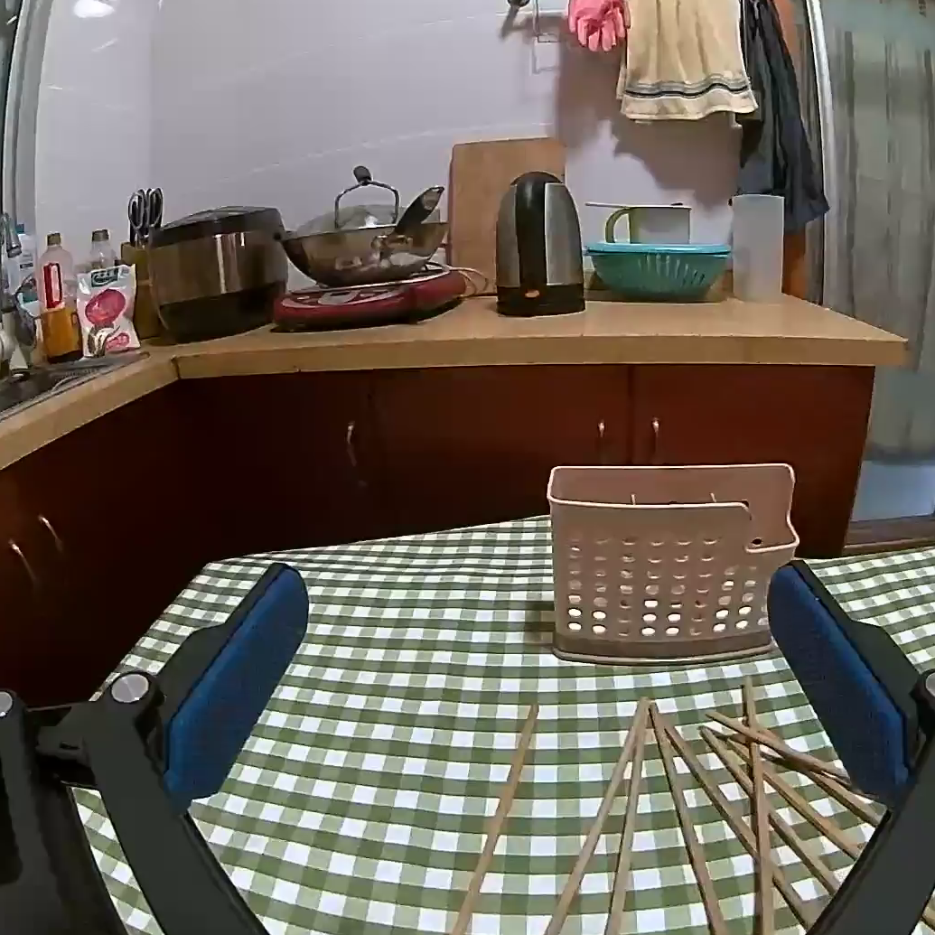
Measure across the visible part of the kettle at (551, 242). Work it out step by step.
Physical size ≈ 13.9 cm
Edge pixels: (497, 245), (581, 241)
Size in the image = √((581 - 497)² + (245 - 241)²) = 84 px
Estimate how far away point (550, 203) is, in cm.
83.7
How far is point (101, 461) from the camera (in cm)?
61.2
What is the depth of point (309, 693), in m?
0.372
